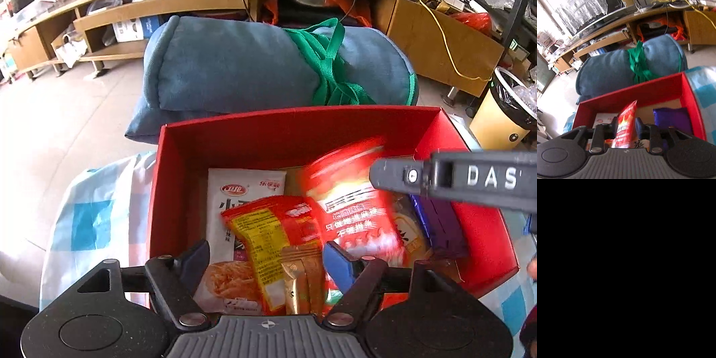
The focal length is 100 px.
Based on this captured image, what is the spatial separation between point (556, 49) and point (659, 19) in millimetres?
1584

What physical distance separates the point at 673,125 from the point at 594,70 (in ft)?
0.89

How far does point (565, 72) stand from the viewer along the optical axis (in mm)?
1600

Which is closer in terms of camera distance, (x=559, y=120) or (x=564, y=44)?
(x=559, y=120)

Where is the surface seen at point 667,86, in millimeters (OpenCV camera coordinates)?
(87, -8, 204)

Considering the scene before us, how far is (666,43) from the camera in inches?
11.04

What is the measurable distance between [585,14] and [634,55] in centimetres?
89.4

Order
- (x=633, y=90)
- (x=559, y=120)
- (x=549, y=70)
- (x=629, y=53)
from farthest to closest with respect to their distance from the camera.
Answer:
(x=549, y=70), (x=559, y=120), (x=629, y=53), (x=633, y=90)

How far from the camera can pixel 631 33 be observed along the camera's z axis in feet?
2.19

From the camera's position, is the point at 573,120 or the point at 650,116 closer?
the point at 650,116

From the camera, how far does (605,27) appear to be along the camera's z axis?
0.70m

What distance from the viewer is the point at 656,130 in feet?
0.26

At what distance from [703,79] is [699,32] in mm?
488

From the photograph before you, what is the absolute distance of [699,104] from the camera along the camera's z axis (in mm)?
185

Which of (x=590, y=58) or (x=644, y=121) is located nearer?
(x=644, y=121)

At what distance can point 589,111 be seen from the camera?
0.946 feet

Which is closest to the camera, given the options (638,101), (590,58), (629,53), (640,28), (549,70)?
(638,101)

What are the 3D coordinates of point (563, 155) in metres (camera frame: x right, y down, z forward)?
(-0.036, 0.037, 0.041)

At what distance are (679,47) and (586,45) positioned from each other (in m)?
0.90

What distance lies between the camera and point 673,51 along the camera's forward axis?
256mm

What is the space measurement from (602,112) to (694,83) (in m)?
0.26

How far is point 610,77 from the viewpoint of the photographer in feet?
0.96

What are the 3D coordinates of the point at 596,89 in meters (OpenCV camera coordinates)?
(-0.087, -0.002, 0.292)
